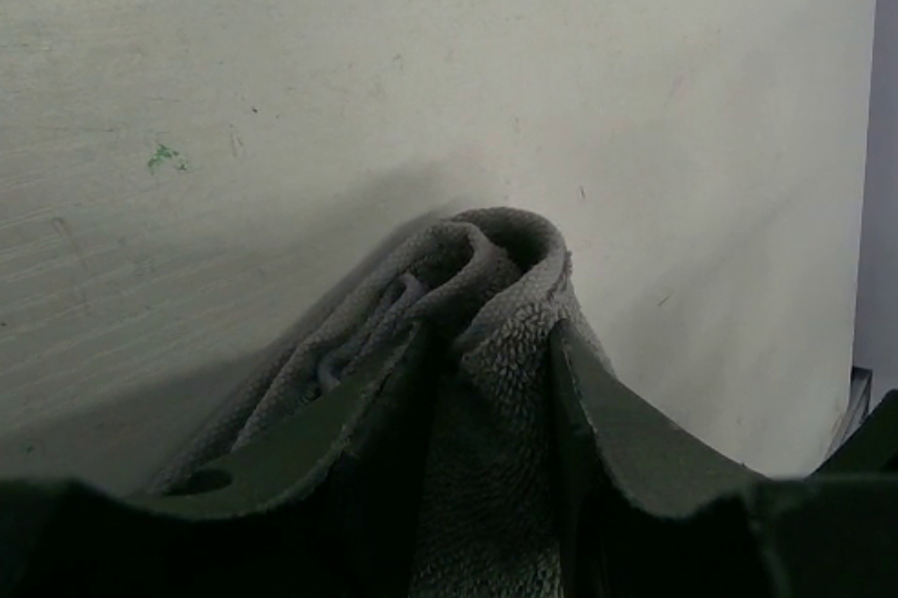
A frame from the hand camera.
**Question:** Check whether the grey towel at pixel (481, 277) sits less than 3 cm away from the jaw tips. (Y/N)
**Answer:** Y

